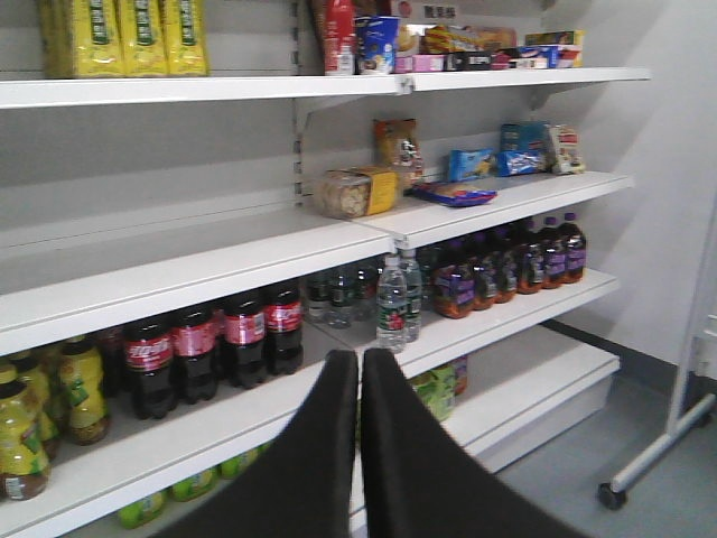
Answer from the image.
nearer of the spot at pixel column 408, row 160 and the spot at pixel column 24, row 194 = spot at pixel column 24, row 194
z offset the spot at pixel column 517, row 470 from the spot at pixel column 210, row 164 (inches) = 12
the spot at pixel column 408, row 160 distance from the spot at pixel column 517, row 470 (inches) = 34
